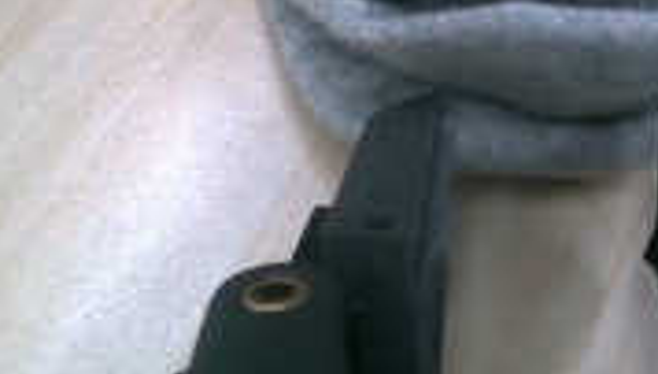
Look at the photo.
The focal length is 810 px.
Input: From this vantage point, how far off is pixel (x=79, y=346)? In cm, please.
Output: 11 cm
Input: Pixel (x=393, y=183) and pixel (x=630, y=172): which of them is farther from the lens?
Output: pixel (x=630, y=172)
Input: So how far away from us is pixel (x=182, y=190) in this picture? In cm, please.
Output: 11 cm
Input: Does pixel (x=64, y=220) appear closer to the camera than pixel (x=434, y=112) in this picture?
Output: no
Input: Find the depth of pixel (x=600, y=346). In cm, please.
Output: 11 cm
